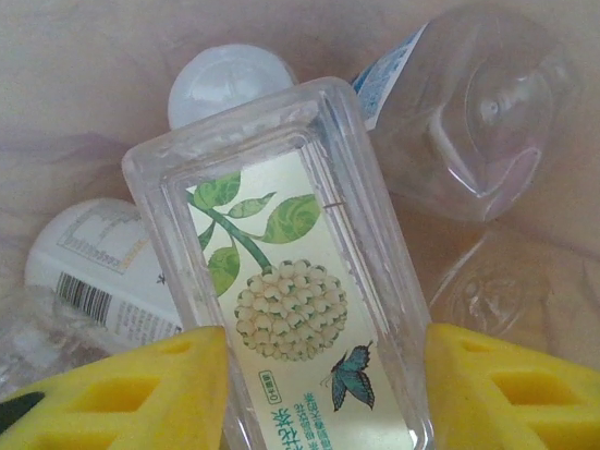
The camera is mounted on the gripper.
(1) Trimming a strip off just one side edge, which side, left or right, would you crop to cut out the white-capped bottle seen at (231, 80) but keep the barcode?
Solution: Right.
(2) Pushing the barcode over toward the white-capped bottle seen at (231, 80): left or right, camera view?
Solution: Right.
